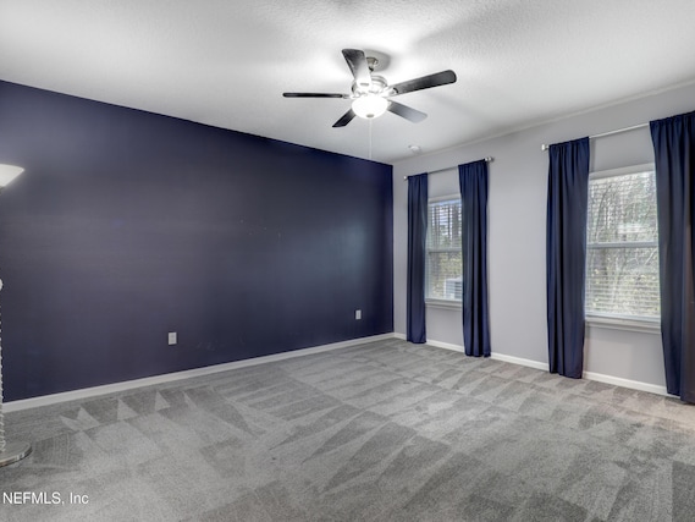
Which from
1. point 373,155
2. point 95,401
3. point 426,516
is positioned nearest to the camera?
point 426,516

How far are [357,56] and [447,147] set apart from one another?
3.09 metres

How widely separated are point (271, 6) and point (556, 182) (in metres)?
3.26

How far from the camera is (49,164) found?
3267mm

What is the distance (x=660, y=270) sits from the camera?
3.35 meters

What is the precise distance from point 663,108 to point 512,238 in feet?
5.86

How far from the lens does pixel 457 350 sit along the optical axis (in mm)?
5044

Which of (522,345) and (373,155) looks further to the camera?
(373,155)

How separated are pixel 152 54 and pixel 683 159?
434 cm

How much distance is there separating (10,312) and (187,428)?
182 centimetres

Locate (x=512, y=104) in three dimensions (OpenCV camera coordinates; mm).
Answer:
(1607, -1525, 3705)

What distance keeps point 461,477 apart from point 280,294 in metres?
3.08

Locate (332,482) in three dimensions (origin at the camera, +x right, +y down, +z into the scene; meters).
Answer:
(-0.08, 1.23, 2.11)

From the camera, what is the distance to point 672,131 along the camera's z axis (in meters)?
3.30

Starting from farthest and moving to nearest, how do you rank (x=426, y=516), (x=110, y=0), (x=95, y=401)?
(x=95, y=401)
(x=110, y=0)
(x=426, y=516)

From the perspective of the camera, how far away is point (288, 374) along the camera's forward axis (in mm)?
4065

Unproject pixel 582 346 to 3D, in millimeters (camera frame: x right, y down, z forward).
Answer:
(2374, 866, 3854)

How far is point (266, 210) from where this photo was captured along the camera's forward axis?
4.63 m

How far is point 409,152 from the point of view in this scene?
5.35 m

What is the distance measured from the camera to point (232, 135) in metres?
4.35

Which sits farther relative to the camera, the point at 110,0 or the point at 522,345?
the point at 522,345

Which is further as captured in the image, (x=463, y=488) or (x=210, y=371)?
(x=210, y=371)

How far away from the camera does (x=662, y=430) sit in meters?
2.73
